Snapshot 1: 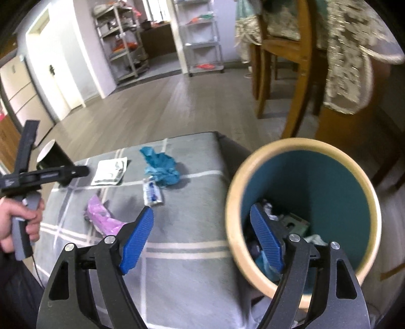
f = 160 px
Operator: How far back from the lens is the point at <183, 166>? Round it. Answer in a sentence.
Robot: The depth of the point at <183, 166> is 28 cm.
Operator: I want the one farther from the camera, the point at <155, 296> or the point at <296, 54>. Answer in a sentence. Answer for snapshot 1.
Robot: Checking the point at <155, 296> against the point at <296, 54>, the farther from the camera turns out to be the point at <296, 54>.
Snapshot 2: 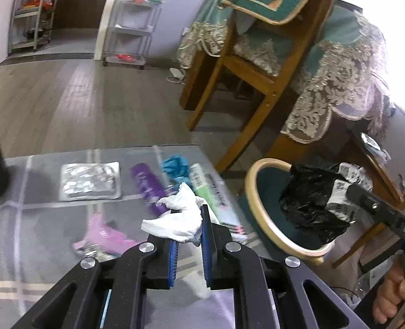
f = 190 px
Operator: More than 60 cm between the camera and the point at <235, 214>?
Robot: Nope.
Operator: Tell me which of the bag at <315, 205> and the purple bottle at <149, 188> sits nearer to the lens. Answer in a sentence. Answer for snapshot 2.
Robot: Checking the bag at <315, 205> against the purple bottle at <149, 188>, the one with less depth is the bag.
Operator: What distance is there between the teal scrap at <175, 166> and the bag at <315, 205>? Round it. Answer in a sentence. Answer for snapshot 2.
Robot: Measured in 3D, the distance from the teal scrap at <175, 166> to the bag at <315, 205> is 20 cm.
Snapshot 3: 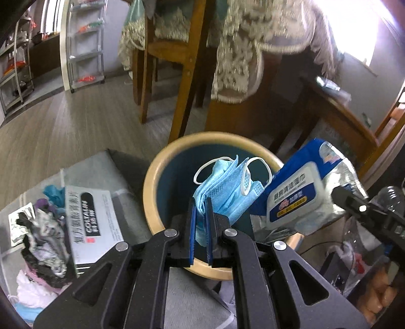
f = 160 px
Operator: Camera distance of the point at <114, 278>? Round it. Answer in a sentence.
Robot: The distance between the lens and the point at <114, 278> is 4 cm.
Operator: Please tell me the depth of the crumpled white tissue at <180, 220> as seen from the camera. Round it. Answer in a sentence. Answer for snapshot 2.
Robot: In camera coordinates, the crumpled white tissue at <180, 220> has a depth of 10 cm.
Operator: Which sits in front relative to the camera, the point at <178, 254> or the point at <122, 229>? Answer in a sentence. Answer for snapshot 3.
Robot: Comparing how far the point at <178, 254> and the point at <122, 229> are from the camera, the nearer is the point at <178, 254>.
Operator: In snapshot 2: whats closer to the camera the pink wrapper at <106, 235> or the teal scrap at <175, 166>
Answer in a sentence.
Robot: When the pink wrapper at <106, 235> and the teal scrap at <175, 166> are compared by distance to the camera, the closer is the pink wrapper.
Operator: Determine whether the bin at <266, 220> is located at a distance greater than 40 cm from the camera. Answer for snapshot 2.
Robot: Nope.
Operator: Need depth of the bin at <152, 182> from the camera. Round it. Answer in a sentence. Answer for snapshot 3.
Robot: The estimated depth of the bin at <152, 182> from the camera is 21 cm.
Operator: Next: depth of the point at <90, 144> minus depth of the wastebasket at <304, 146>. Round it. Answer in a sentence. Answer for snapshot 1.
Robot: Along the optical axis, the point at <90, 144> is offset behind the wastebasket at <304, 146> by 66 cm.
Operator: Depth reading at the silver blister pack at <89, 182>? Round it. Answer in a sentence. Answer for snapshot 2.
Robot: From the lens, the silver blister pack at <89, 182> is about 25 cm away.
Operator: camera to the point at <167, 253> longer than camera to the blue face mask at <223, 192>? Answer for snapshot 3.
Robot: Nope.
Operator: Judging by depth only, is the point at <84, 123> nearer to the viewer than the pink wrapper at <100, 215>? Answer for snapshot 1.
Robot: Nope.
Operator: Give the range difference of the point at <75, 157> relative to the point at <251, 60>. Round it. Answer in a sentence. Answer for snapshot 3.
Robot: Relative to the camera, the point at <75, 157> is deeper than the point at <251, 60> by 28 cm.
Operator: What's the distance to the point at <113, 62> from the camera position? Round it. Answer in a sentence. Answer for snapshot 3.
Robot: The camera sees the point at <113, 62> at a depth of 109 cm.
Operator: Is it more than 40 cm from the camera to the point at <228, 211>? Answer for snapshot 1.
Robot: Nope.
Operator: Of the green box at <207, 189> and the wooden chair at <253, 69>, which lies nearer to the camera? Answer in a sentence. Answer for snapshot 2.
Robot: Looking at the green box at <207, 189> and the wooden chair at <253, 69>, the camera sits closer to the green box.
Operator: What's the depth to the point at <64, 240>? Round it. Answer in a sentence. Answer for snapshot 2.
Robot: The camera depth at the point at <64, 240> is 18 cm.
